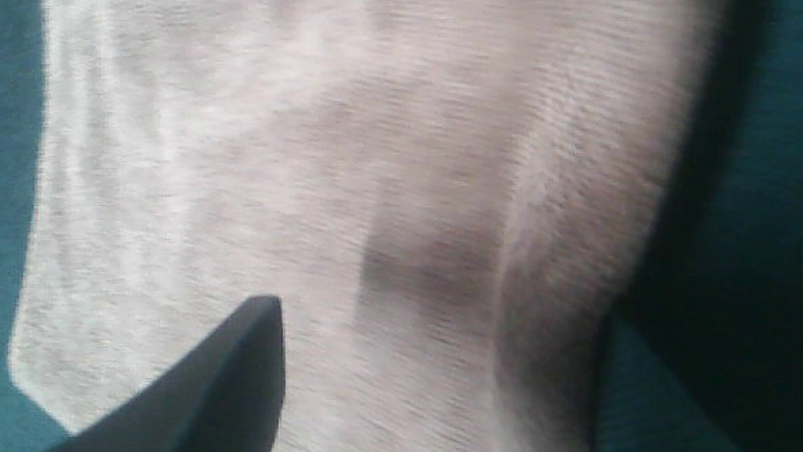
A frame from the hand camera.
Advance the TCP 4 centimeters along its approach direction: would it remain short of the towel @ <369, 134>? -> No.
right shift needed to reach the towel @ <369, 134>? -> No.
